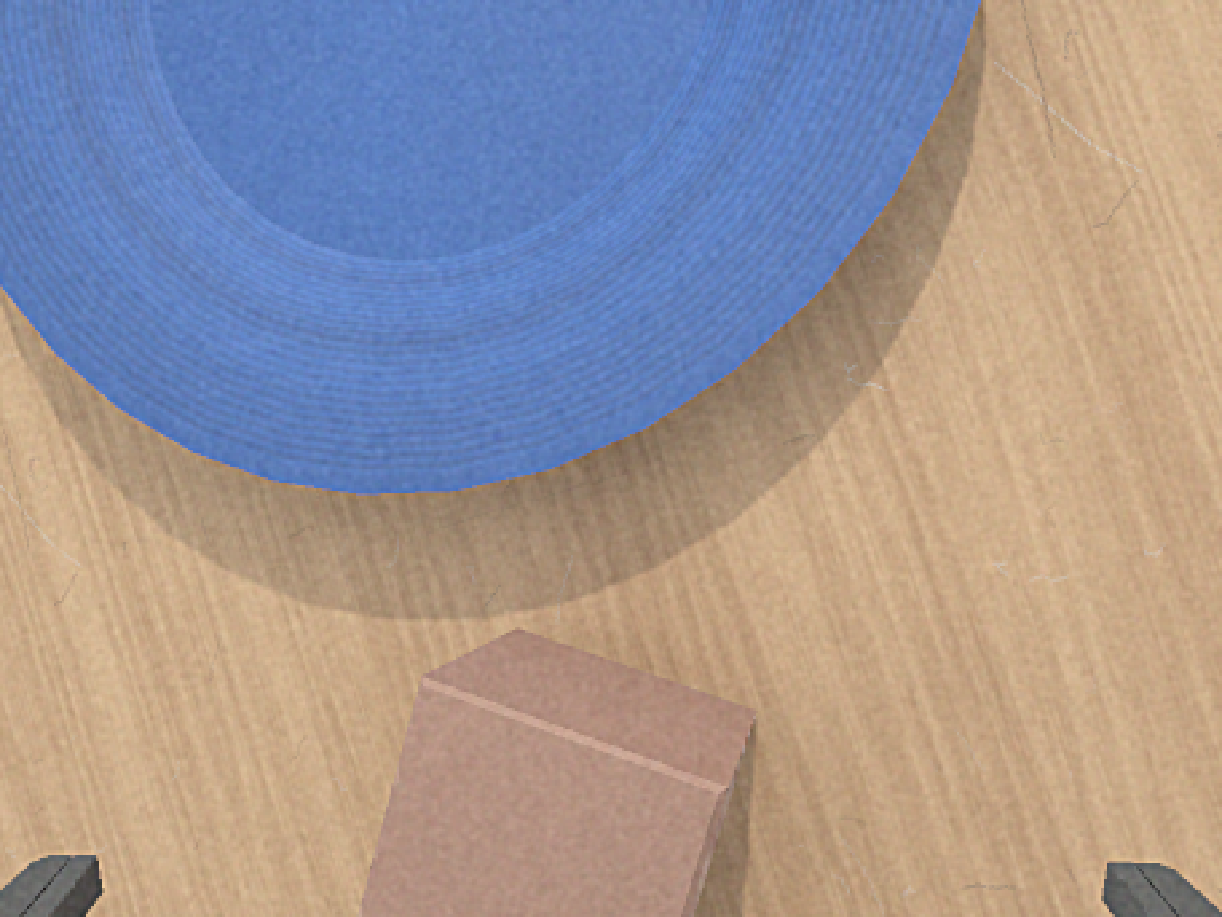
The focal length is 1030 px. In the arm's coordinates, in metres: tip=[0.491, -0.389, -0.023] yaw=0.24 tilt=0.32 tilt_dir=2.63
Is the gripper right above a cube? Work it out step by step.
Cube: at (548, 837)
Going straight down, the gripper lands at: (661, 773)
Gap right in the picture ≈ -0.015 m
Gap up in the picture ≈ -0.010 m
Picture right, in the arm's axes = (cos(yaw), sin(yaw)) = (cos(0.24), sin(0.24)) = (0.971, 0.238)
Picture up, in the arm's axes = (-sin(yaw), cos(yaw)) = (-0.238, 0.971)
Move = gap right · picture right + gap up · picture up = -0.015 · (0.971, 0.238) + (-0.010) · (-0.238, 0.971) = (-0.012, -0.013) m
New position = tip + move = (0.491, -0.389) + (-0.012, -0.013) = (0.479, -0.402) m
Distance to move = √((-0.012)² + (-0.013)²) = 0.018 m
Lined up (within 0.02 m)? 0.018 < 0.02, so yes
